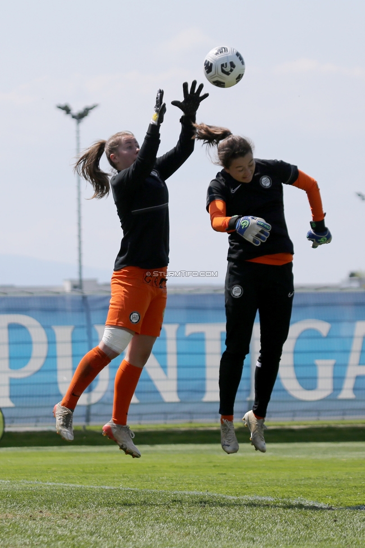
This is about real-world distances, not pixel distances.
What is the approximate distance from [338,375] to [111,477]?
9.30 m

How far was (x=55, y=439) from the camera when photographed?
23187 mm

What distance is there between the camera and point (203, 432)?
77.9 ft

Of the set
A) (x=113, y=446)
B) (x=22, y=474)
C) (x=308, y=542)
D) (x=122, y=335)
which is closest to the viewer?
(x=308, y=542)

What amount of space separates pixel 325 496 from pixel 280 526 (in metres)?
2.77

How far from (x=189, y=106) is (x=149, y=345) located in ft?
6.13

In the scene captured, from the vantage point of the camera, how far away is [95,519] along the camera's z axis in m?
8.69

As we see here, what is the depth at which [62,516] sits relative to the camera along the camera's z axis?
347 inches

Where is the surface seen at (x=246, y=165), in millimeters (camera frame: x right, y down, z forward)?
(471, -799, 10602)

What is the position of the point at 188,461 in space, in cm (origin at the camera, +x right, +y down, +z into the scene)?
(8, 245, 1875)

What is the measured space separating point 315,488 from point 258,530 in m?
4.12

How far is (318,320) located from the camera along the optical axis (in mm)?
23578

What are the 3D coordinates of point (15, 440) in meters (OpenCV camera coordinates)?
(-2.66, 2.66, 22.89)

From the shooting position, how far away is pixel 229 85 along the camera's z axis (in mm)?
11281

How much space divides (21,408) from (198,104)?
12205 mm

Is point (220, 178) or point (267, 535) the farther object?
point (220, 178)

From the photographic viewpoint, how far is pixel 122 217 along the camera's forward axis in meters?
10.9

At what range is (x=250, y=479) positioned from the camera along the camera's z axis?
1399 centimetres

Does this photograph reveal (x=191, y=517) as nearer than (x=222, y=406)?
Yes

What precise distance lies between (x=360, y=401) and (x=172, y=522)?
48.3 feet

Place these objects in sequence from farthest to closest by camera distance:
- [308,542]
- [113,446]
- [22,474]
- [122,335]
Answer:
[113,446]
[22,474]
[122,335]
[308,542]

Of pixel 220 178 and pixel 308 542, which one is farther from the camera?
pixel 220 178

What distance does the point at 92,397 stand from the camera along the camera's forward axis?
22500 mm
